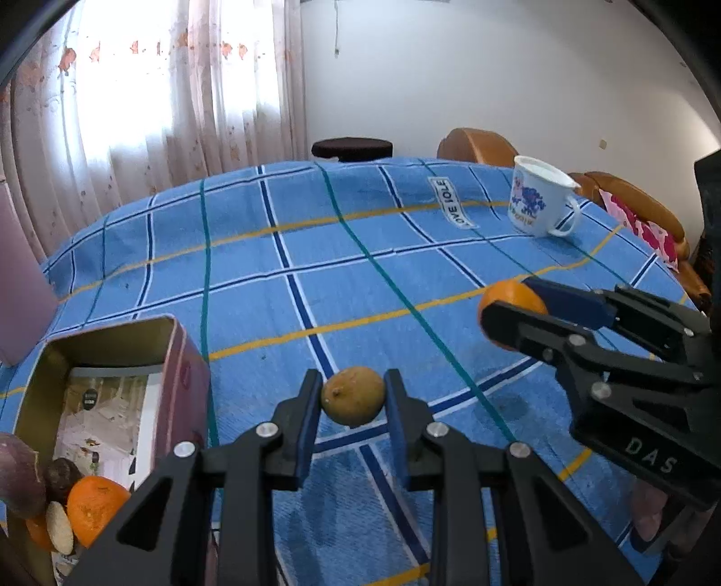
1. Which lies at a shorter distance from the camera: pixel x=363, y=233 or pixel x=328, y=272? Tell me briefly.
It looks like pixel x=328, y=272 is nearer.
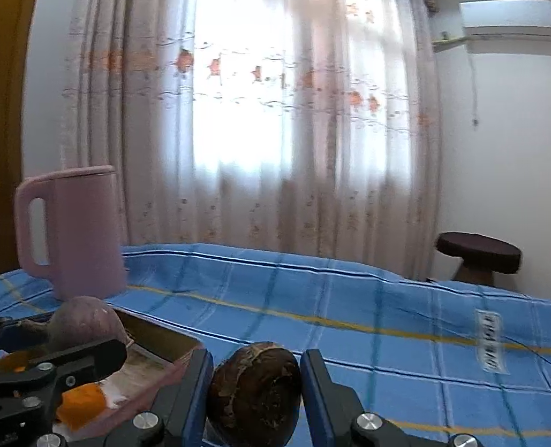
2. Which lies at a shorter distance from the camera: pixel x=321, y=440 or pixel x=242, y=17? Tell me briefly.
It looks like pixel x=321, y=440 is nearer.
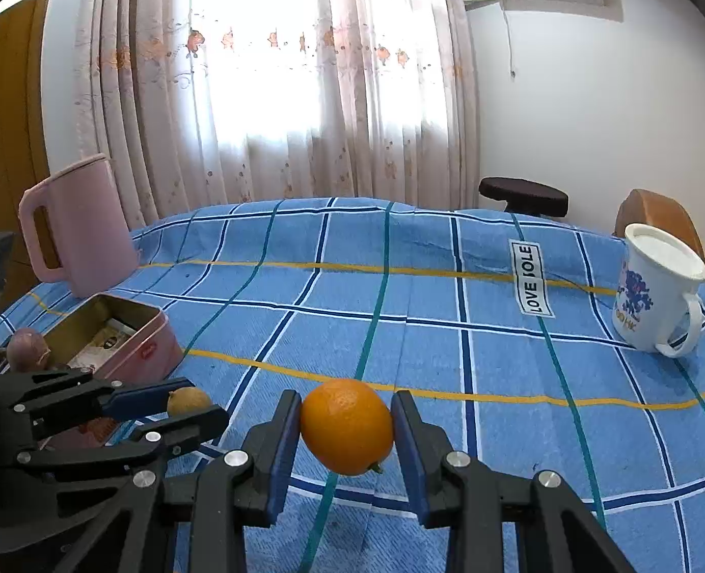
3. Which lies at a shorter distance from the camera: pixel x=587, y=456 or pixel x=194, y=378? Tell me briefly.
It looks like pixel x=587, y=456 is nearer.
